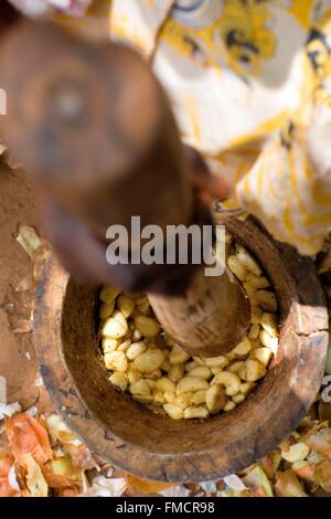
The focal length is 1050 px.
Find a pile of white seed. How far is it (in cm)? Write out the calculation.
Pixel: (177, 367)
Edge pixels: (106, 367), (276, 331)
Span in the image = sqrt((276 - 106)^2 + (367 - 331)^2) = 174 px
Physical span: about 13.5 cm
Depth = focal length * physical span / span in the image = 1050 * 13.5 / 174 = 81.5 cm
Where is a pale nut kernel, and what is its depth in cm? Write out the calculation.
Pixel: (149, 360)
Edge pixels: (136, 368), (163, 353)
Span in the image = sqrt((163 - 136)^2 + (368 - 353)^2) = 31 px
Physical span: about 2.4 cm
Depth = focal length * physical span / span in the image = 1050 * 2.4 / 31 = 81.3 cm
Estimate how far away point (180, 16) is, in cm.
59.0
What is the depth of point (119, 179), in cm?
47.9
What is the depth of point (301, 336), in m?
0.734
